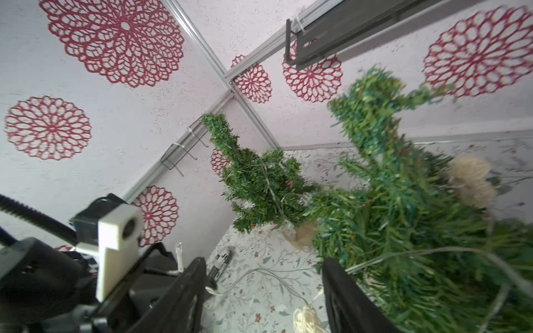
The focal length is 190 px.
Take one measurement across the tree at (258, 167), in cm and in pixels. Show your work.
Physical size ≈ 17.4 cm
Endpoints: (222, 178), (293, 157)
Size in pixels = √((293 − 222)² + (178 − 157)²) = 74 px
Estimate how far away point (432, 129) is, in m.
0.526
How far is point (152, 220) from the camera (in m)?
0.696
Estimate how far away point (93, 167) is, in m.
0.592
